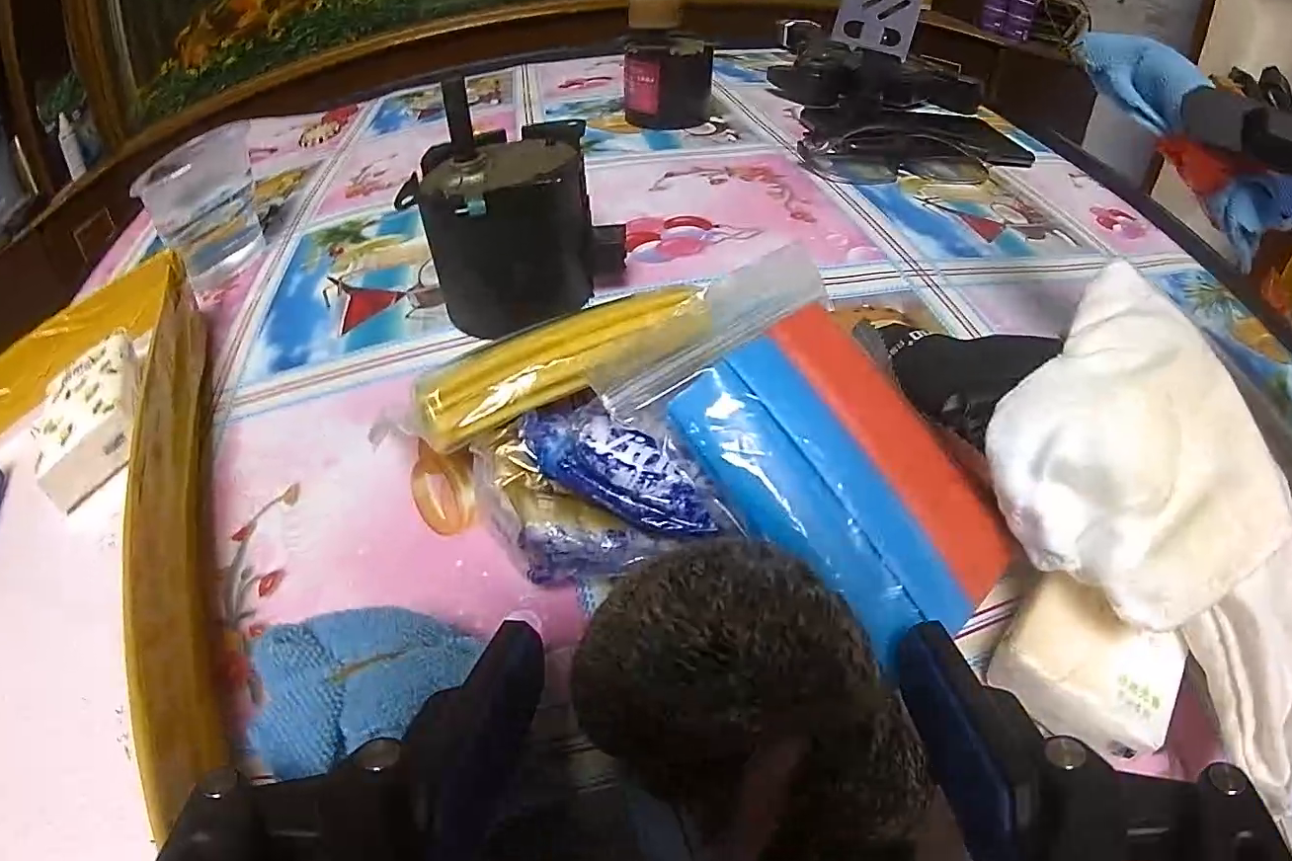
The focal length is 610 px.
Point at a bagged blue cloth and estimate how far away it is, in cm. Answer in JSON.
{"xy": [608, 476], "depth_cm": 13.7}
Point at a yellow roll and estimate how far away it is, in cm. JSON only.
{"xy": [559, 367], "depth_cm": 15.4}
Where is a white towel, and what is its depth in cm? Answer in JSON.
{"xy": [1152, 476], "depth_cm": 11.2}
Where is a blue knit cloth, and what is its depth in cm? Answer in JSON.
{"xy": [332, 683], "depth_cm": 10.3}
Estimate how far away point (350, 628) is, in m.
0.12
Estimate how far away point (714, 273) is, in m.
0.24
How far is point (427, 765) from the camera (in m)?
0.07
